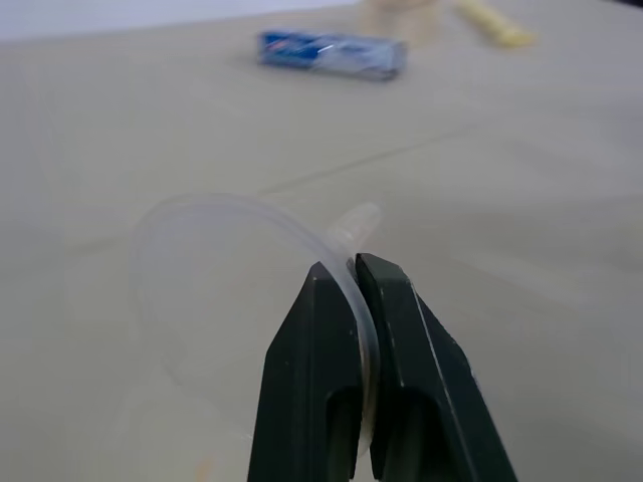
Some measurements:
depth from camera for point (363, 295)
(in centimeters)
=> 7.5 cm
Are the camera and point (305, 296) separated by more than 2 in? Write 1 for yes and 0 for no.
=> 1
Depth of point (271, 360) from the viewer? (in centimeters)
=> 6.2 cm
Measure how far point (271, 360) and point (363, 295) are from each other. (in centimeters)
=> 2.2 cm
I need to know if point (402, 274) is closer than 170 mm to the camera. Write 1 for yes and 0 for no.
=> 1
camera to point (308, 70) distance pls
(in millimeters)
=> 410 mm
